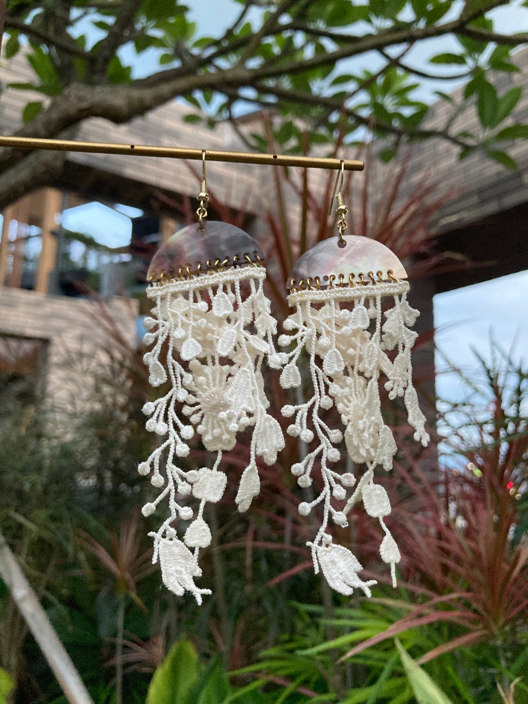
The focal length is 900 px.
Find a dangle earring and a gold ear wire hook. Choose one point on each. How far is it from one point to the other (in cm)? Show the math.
Dangle earring: pixel (205, 379), depth ≈ 25.0 cm
Gold ear wire hook: pixel (340, 205), depth ≈ 24.8 cm
Difference across the image ≈ 6.1 cm
Depth difference = 25.0 - 24.8 = 0.2 cm
Distance = sqrt(difference across the image^2 + depth difference^2) = sqrt(6.1^2 + 0.2^2) = 6.1 cm
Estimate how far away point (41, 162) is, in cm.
32.6
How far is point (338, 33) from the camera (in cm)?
35.4
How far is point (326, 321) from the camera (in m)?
0.244
